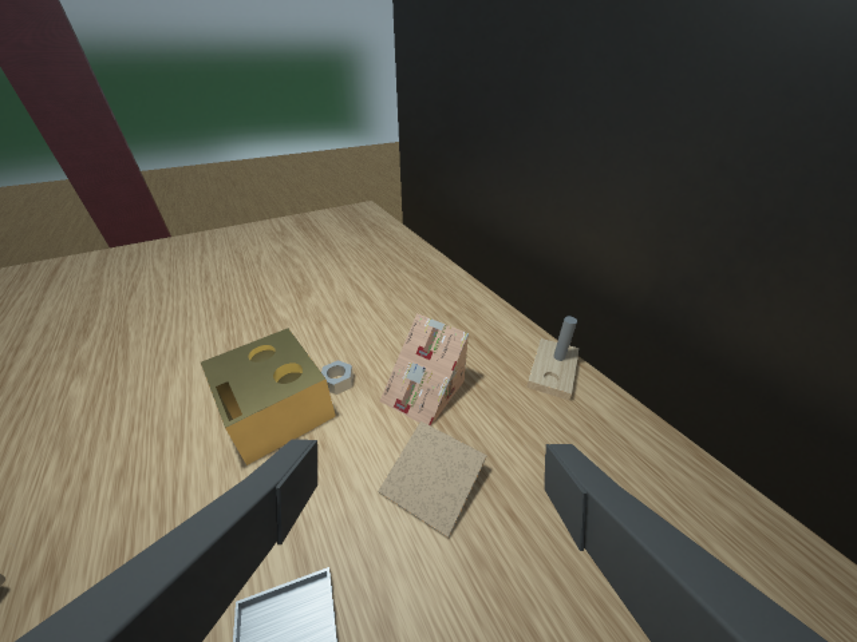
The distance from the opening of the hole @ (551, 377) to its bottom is 0.7 cm.
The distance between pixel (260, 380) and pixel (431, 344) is 20.0 cm.
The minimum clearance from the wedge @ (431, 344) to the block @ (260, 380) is 5.6 cm.
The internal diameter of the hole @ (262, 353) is 3.0 cm.
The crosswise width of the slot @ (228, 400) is 1.3 cm.
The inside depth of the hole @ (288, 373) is 1.5 cm.
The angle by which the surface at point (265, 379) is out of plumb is 89 degrees.
